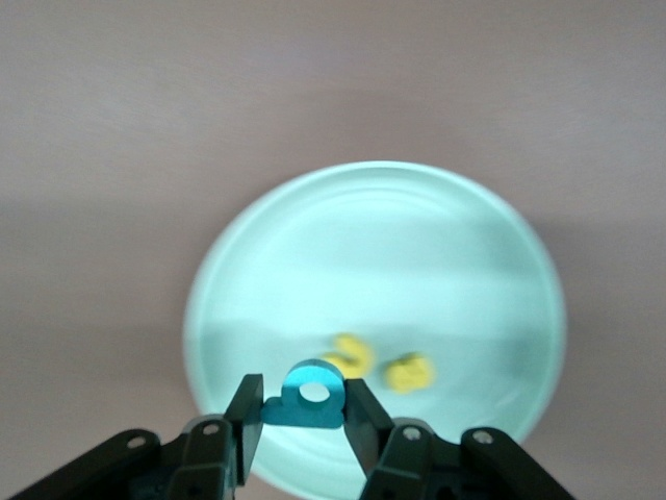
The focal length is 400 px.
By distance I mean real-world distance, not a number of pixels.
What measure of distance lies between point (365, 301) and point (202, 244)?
98 mm

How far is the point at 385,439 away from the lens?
11.2 centimetres

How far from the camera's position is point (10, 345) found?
238 mm

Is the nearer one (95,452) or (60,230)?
(95,452)

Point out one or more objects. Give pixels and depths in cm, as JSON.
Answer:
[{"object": "green plate", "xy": [395, 241], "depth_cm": 22.1}]

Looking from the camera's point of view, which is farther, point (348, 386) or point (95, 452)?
point (348, 386)

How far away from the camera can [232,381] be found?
23.1 centimetres

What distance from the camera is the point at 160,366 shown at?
242 millimetres

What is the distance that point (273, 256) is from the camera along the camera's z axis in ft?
0.72

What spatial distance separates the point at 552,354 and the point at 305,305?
5.39 inches

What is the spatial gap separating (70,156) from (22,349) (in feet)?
0.40

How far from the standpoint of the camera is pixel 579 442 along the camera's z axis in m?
0.26

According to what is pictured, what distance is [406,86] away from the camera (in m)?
0.21

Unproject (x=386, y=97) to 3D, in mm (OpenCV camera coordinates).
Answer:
(27, -82, 213)

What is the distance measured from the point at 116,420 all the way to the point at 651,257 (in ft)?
1.11

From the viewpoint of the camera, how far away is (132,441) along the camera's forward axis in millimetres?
106

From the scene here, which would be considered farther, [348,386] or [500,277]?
[500,277]

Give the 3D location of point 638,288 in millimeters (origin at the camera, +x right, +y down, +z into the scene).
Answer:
(180, 22, 236)
